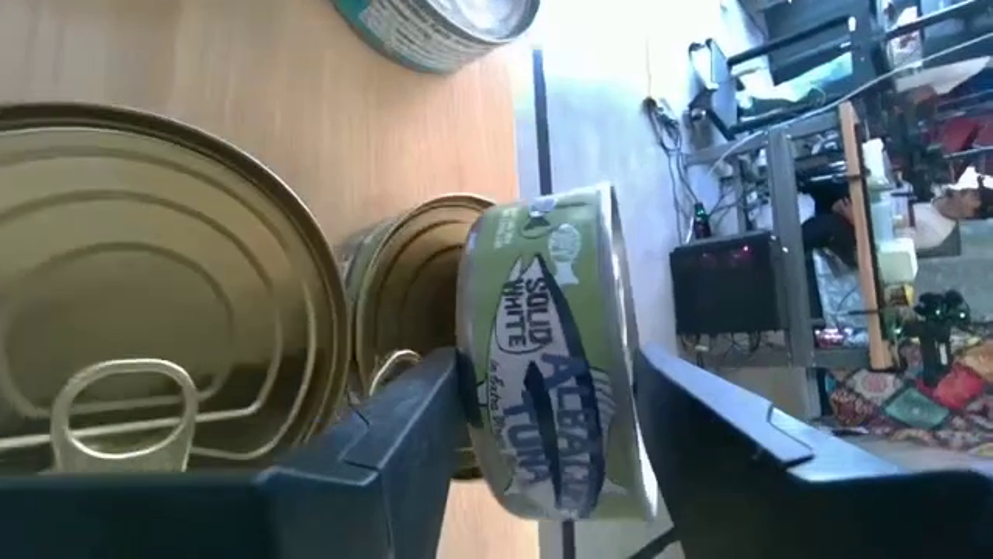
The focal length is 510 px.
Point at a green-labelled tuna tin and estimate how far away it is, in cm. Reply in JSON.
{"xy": [546, 311], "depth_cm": 9.9}
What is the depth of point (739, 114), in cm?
338.0
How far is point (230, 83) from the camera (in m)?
0.140
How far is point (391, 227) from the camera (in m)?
0.145
